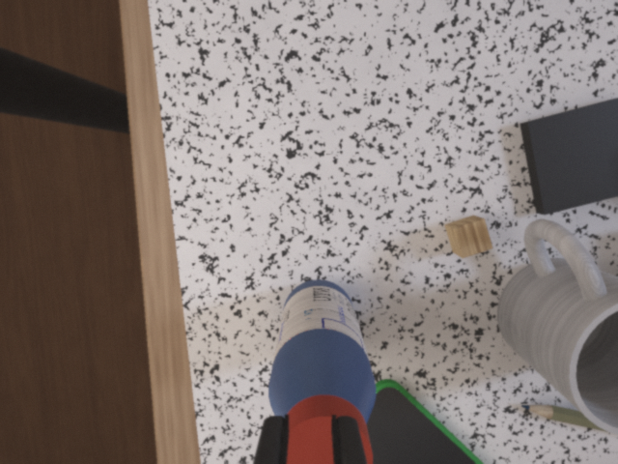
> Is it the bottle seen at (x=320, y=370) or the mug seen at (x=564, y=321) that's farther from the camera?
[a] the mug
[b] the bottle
a
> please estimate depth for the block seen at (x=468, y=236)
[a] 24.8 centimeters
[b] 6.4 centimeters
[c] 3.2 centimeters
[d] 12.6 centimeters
a
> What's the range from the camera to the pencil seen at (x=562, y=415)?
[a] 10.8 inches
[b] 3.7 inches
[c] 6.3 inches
a
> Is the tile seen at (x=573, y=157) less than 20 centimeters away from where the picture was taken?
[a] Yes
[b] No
b
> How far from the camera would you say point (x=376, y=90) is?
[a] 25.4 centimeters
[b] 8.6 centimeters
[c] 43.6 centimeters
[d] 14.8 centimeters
a
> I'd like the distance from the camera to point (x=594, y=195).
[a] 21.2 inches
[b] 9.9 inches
b
